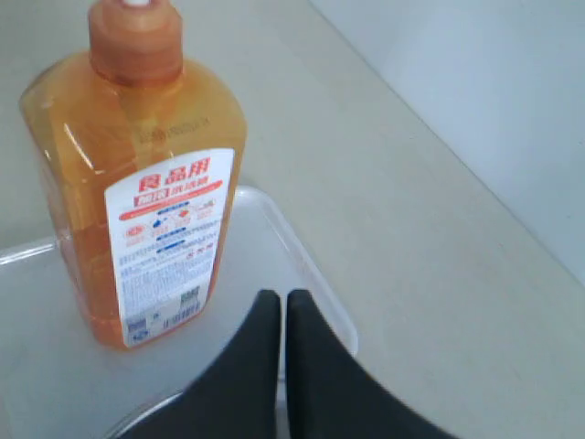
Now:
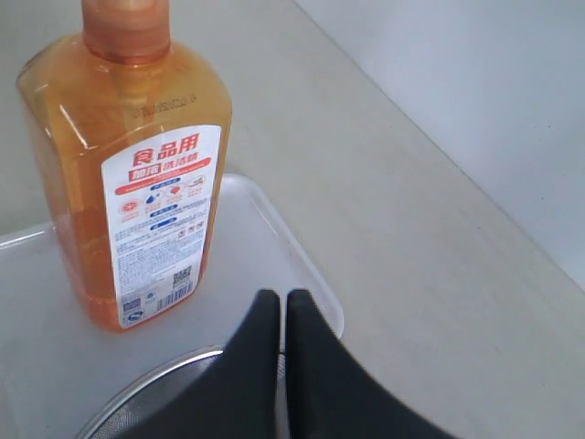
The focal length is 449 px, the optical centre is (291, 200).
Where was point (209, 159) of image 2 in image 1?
[220, 182]
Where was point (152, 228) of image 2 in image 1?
[158, 251]
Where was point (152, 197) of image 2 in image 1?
[158, 221]
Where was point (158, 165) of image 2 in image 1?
[166, 189]
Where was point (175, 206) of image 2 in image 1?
[184, 229]
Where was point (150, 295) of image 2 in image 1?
[156, 316]
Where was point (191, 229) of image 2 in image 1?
[200, 250]
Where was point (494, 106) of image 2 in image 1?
[518, 122]
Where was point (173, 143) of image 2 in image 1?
[182, 167]
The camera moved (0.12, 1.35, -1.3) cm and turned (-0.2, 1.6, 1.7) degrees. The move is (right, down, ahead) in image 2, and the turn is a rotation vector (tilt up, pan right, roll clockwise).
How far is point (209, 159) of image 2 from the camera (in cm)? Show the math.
Match in image 1: (220, 182)
Lens distortion: small
Corrected for the turn = (220, 182) rotated by (0.2, -1.6, -1.7) degrees = (207, 183)
Shift in y = 183 − 159 = 24 px
Pixels from centre = 183 − 200 = -17 px
Depth = (focal length × move down − pixels from centre × move ahead) / shift = (449 × 1.35 − (-17) × (-1.3)) / 24 = (606.15 − 22.1) / 24 = 584.05 / 24 = 24.3 cm
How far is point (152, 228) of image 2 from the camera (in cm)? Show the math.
Match in image 1: (158, 251)
Lens distortion: small
Corrected for the turn = (158, 251) rotated by (0.2, -1.6, -1.7) degrees = (146, 254)
Shift in y = 254 − 228 = 26 px
Pixels from centre = 254 − 200 = 54 px
Depth = (focal length × move down − pixels from centre × move ahead) / shift = (449 × 1.35 − 54 × (-1.3)) / 26 = (606.15 − (-70.2)) / 26 = 676.35 / 26 = 26.0 cm
